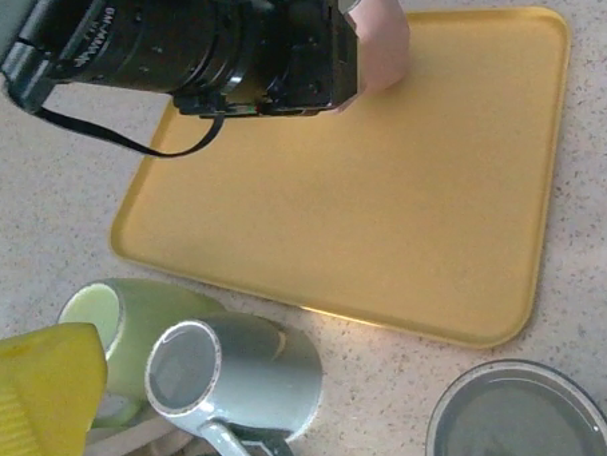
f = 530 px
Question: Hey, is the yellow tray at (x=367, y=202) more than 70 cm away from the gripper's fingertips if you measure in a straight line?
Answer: no

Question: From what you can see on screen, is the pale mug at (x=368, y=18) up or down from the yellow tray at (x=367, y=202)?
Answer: up

